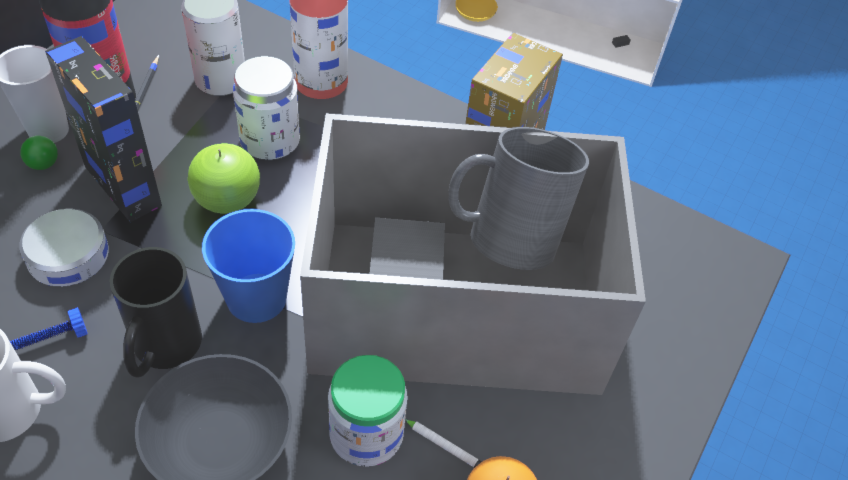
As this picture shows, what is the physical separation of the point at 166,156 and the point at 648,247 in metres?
0.580

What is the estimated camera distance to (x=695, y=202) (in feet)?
7.370

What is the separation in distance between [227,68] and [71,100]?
0.735 ft

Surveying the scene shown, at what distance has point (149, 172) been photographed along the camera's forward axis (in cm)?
96.9

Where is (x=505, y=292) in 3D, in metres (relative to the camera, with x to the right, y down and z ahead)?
(0.071, 0.045, 0.770)

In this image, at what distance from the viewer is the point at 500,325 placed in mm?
811

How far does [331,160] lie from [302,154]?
7.18 inches

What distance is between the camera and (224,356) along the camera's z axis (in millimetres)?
858

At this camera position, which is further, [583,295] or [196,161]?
[196,161]

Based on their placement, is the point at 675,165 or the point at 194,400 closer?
the point at 194,400

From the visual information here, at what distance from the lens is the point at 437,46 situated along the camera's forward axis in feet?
8.371

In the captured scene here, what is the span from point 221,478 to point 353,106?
1.691ft

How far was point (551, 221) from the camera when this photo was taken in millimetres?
852

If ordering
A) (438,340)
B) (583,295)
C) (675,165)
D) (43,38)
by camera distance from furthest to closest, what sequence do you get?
(675,165) → (43,38) → (438,340) → (583,295)

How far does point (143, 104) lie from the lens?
1117mm

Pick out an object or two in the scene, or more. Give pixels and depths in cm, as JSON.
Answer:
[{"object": "mug", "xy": [22, 391], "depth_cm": 81.2}, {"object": "box", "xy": [105, 126], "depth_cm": 88.5}]

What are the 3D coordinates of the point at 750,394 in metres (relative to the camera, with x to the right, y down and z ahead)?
(0.703, 0.333, 1.914)

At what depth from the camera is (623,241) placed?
0.836 meters
